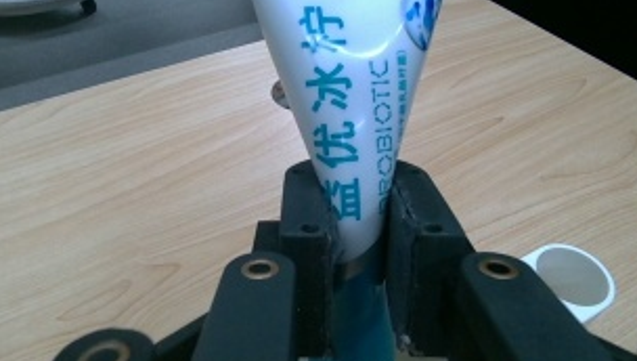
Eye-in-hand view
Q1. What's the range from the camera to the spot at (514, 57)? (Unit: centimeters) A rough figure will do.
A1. 39 cm.

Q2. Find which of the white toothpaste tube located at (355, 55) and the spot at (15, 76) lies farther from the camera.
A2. The spot at (15, 76).

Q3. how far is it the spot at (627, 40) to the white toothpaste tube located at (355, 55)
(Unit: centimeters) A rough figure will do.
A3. 133 cm.

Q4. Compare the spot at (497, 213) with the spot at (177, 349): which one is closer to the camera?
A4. The spot at (177, 349).

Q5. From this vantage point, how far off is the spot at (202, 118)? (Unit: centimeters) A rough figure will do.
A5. 32 cm.

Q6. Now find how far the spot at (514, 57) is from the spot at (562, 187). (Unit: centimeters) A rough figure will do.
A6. 15 cm.

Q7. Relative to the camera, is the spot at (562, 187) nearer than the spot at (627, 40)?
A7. Yes.

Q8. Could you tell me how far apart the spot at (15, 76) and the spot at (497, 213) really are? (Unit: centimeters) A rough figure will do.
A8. 152 cm.

